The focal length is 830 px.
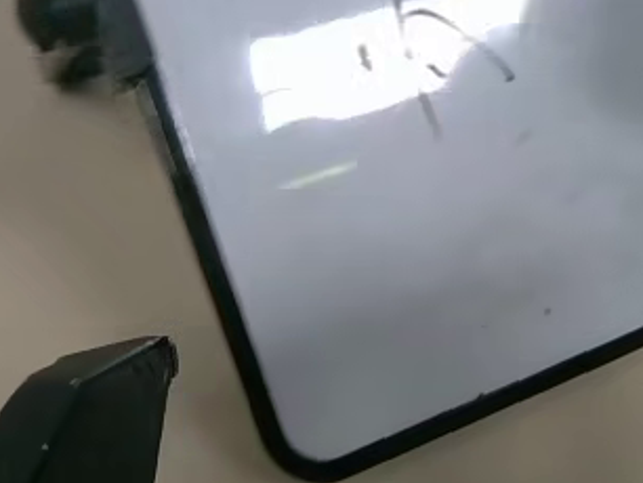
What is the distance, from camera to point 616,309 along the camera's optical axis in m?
0.18

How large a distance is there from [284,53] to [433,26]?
0.03 metres

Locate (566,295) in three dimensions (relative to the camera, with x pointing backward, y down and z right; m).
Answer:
(-0.181, 0.012, 0.054)

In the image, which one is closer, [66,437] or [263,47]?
[66,437]

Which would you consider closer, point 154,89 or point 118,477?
point 118,477

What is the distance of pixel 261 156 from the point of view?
168 millimetres

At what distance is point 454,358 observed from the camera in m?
0.17

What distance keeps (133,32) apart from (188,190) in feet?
0.10

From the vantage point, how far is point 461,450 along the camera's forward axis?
18.0 cm

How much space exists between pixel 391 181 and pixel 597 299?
0.05 m

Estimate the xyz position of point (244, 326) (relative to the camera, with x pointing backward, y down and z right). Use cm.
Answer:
(-16.5, 1.7, -1.5)

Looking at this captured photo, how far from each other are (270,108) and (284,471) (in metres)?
0.07

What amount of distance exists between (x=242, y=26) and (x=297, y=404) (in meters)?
0.08

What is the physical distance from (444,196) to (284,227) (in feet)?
0.12

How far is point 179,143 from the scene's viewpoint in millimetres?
164

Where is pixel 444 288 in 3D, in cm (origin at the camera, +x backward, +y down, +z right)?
(-17.5, 1.0, 2.6)

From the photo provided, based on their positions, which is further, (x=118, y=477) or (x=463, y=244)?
(x=463, y=244)

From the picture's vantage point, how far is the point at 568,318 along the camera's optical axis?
18.1 centimetres

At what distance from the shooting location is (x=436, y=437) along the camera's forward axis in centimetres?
17.1

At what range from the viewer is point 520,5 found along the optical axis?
7.24 inches

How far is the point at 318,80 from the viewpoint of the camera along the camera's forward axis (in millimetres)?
172
